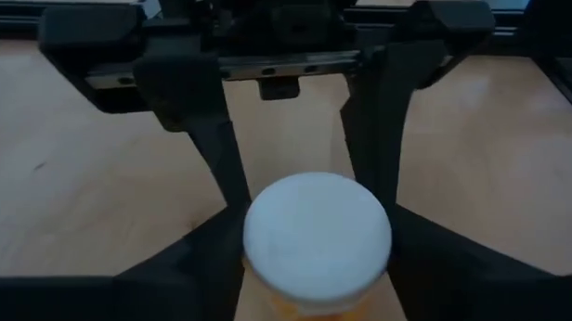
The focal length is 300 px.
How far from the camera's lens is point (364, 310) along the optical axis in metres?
0.13

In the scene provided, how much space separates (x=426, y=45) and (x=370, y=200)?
73 millimetres

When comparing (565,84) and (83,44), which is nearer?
(83,44)

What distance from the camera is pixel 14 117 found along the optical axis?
24.4cm

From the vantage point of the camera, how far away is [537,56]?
10.64 inches

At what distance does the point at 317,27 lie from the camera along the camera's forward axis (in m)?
0.13

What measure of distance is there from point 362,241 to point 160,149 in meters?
0.17

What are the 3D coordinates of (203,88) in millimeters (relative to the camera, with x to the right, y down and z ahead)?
(-30, -26, 109)

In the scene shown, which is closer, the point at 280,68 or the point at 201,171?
the point at 280,68

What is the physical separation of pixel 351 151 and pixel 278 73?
51 mm

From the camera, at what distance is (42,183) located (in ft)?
0.63

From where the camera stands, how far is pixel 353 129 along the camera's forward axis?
14.6 centimetres

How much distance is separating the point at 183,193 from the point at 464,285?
0.15m

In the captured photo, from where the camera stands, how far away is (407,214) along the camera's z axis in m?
0.09

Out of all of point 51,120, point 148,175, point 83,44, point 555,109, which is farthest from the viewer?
point 51,120

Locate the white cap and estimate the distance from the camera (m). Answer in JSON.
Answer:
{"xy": [255, 228], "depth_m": 0.090}

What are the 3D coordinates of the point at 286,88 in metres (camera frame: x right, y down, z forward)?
(0.000, -0.039, 0.162)

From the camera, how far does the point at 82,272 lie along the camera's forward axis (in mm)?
148
